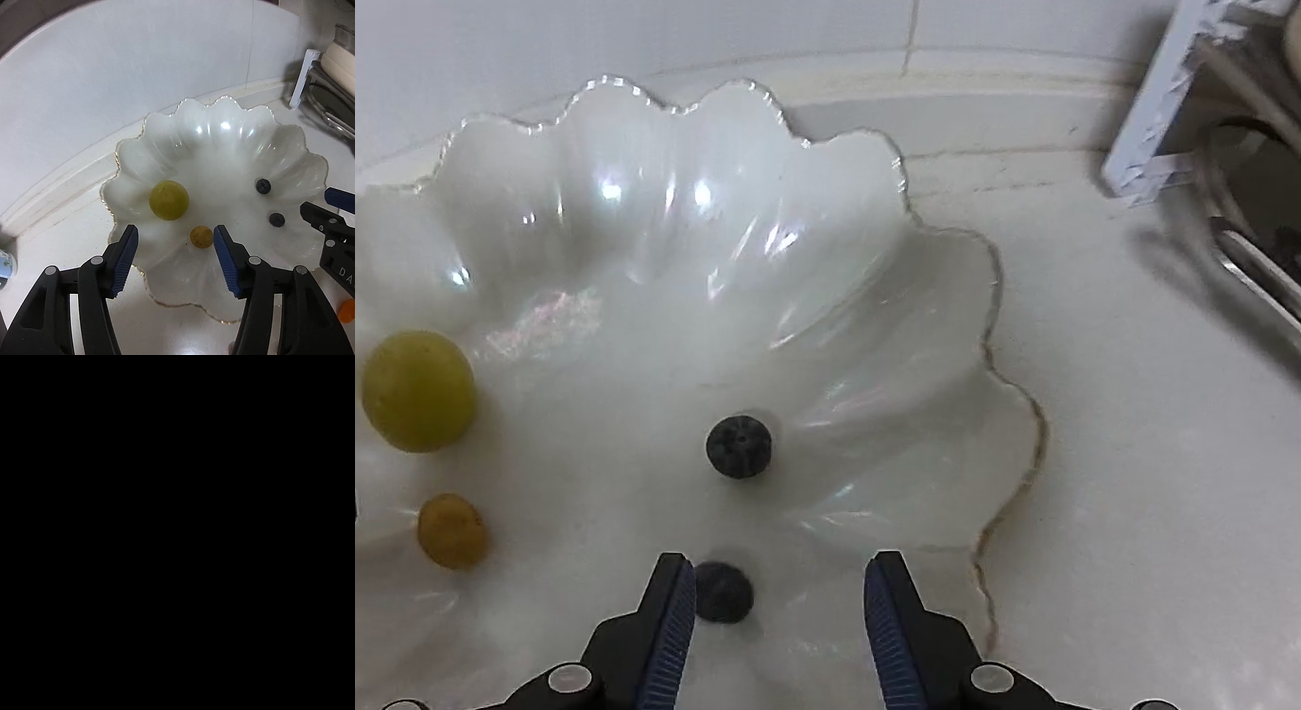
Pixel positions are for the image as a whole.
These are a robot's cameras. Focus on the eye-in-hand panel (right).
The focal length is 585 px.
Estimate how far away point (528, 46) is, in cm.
19.8
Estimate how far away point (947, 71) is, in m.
0.257
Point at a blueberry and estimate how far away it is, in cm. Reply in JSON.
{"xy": [724, 592], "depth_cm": 17.8}
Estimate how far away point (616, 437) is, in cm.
21.3
